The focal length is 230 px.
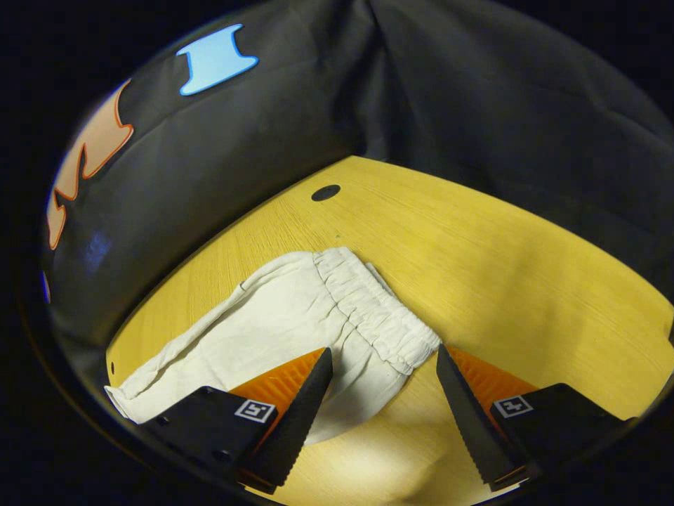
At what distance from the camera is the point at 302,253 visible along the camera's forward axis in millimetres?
230

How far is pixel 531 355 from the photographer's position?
0.095m

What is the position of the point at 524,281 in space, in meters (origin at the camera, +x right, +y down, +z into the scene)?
(0.154, 0.027, 0.138)

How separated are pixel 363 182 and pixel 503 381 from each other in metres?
0.371

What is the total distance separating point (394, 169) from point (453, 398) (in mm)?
403

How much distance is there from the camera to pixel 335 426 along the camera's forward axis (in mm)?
108

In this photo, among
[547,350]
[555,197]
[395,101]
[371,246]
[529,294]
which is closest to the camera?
[547,350]

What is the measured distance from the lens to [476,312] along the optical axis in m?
0.140

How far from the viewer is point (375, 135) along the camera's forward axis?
0.505 m

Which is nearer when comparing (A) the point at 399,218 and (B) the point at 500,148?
(A) the point at 399,218

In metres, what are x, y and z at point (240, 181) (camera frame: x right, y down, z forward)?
(-0.207, -0.165, 0.417)

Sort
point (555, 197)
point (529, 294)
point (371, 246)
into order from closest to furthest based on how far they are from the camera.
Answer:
point (529, 294)
point (371, 246)
point (555, 197)

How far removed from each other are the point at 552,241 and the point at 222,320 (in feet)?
1.201

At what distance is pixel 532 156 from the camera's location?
1.020ft

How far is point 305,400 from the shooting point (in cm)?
8.4

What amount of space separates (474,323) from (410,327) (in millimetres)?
51

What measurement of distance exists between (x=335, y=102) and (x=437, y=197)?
363 millimetres

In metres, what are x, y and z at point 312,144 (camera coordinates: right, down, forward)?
(-0.066, -0.272, 0.447)

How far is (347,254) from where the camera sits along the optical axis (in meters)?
0.208

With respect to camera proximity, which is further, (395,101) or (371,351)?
(395,101)

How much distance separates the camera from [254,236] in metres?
0.353

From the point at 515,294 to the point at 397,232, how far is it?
143 millimetres

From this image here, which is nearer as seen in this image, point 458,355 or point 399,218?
point 458,355
